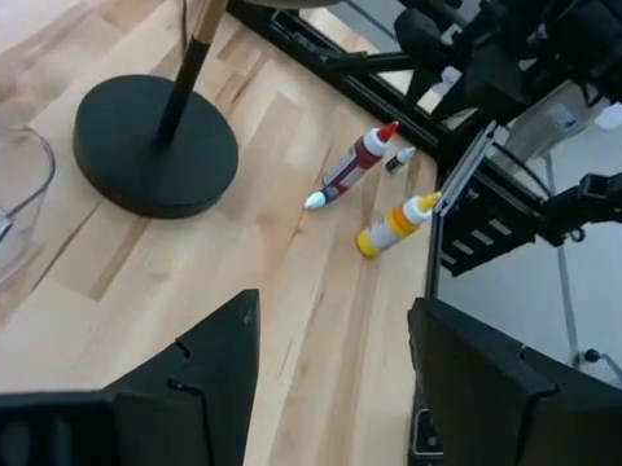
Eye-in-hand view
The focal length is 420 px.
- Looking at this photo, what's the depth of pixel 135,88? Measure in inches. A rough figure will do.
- 16 inches.
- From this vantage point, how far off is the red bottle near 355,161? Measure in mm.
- 471 millimetres.
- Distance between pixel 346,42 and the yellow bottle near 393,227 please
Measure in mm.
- 388 millimetres.
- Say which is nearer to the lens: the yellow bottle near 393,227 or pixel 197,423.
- Pixel 197,423.
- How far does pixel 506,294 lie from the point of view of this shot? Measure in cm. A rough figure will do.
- 211 centimetres.
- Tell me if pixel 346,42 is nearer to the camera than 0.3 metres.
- No.
